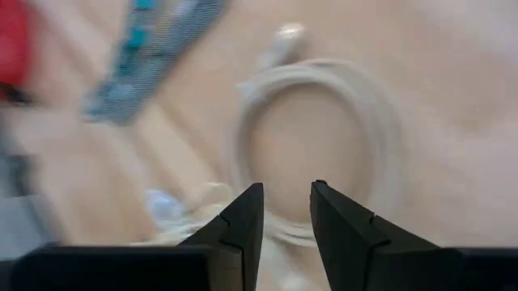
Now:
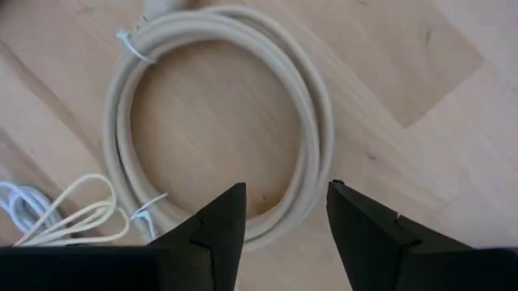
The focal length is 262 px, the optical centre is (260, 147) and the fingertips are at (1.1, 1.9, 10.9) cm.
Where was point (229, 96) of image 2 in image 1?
[317, 124]
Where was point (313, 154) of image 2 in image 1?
[380, 167]
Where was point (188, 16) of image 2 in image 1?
[288, 68]
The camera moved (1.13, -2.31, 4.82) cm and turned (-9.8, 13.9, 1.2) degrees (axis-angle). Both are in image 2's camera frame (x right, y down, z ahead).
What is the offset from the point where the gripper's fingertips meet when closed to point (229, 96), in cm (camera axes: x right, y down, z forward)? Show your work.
Same point in image 1: (317, 124)
Lens distortion: small
Without the rotation = (317, 124) rotated by (9.8, -13.9, -1.2) degrees = (252, 78)
Parallax in x = 252 - 229 = 23 px
Pixels from centre = 252 - 260 = -8 px
Depth = (focal length * move right - pixels from centre * move ahead) / parallax = (262 * 1.13 - (-8) * 4.82) / 23 = (296.06 - (-38.56)) / 23 = 334.62 / 23 = 14.5 cm
Right of the camera = (x - centre x) * depth / focal length = (229 - 260) * 14.5 / 262 = -1.7 cm
Down from the camera = (y - centre y) * depth / focal length = (96 - 147) * 14.5 / 262 = -2.8 cm
From the fingertips = (right, down, depth) - fingertips = (-1.7, -2.8, 14.5) - (1.1, 1.9, 10.9) = (-2.8, -4.7, 3.6) cm
Would closing now pinch that exact spot? no
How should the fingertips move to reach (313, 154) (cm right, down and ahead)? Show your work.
Same point in image 1: (380, 167)
Lens distortion: small
Without the rotation = (380, 167) rotated by (9.8, -13.9, -1.2) degrees = (310, 120)
Parallax in y = 120 - 154 = -34 px
Pixels from centre = 120 - 147 = -27 px
Depth = (focal length * move down - pixels from centre * move ahead) / parallax = (262 * (-2.31) - (-27) * 4.82) / (-34) = (-605.22 - (-130.14)) / (-34) = -475.08 / (-34) = 14.0 cm
Right of the camera = (x - centre x) * depth / focal length = (313 - 260) * 14.0 / 262 = 2.8 cm
Down from the camera = (y - centre y) * depth / focal length = (154 - 147) * 14.0 / 262 = 0.4 cm
From the fingertips = (right, down, depth) - fingertips = (2.8, 0.4, 14.0) - (1.1, 1.9, 10.9) = (1.7, -1.5, 3.1) cm
Would closing now pinch that exact spot? no
